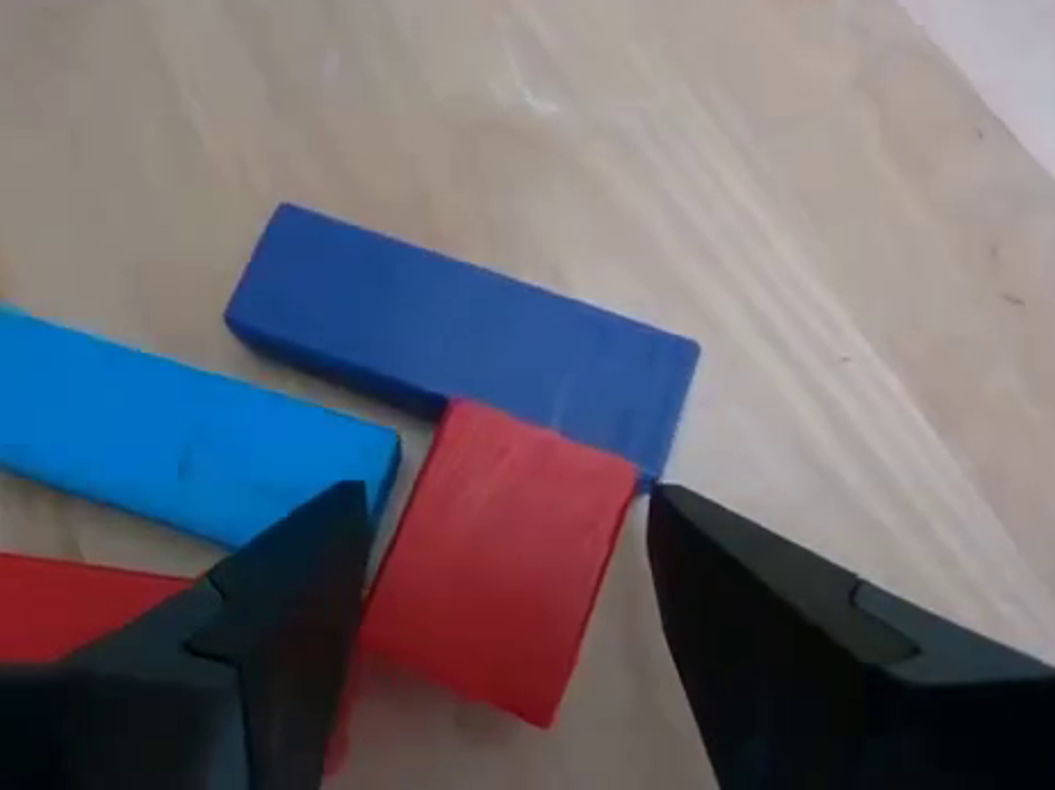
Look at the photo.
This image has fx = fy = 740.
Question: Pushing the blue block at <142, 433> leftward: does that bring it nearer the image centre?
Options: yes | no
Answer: no

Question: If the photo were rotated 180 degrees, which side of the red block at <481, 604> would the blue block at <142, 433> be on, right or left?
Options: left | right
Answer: right

